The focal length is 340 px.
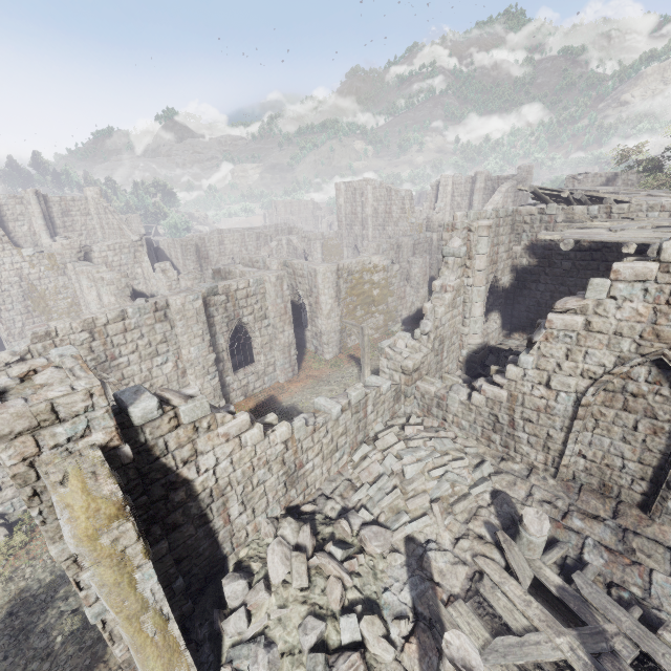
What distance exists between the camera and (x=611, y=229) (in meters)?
11.1

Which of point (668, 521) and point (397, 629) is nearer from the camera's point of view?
point (397, 629)

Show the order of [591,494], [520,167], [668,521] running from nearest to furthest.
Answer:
[668,521] → [591,494] → [520,167]

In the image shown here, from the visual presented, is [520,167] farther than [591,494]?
Yes

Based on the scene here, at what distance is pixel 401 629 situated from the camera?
6492 mm

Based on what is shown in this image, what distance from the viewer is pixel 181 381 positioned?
51.3 feet

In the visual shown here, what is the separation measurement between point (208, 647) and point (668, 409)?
427 inches

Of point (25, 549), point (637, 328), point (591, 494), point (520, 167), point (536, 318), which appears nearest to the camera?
point (637, 328)

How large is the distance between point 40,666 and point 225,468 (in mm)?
6655

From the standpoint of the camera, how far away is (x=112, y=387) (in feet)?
45.1

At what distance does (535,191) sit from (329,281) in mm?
11805

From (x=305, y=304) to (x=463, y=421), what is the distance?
46.4 feet

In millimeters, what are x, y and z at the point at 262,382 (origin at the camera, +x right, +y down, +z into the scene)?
(-4167, 2668, 19188)

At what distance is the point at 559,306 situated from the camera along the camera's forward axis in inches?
324

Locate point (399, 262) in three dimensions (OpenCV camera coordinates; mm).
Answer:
(6402, -7235, 33312)

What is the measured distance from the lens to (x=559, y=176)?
6794cm

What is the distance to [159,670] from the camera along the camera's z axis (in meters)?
5.08

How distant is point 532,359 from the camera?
8.99 metres

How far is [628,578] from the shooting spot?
278 inches

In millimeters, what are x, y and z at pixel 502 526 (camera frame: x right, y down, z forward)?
(4139, 4736, 8305)

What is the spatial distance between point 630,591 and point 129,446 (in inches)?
395

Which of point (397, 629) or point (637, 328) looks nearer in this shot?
point (397, 629)

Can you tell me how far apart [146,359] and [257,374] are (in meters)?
5.96
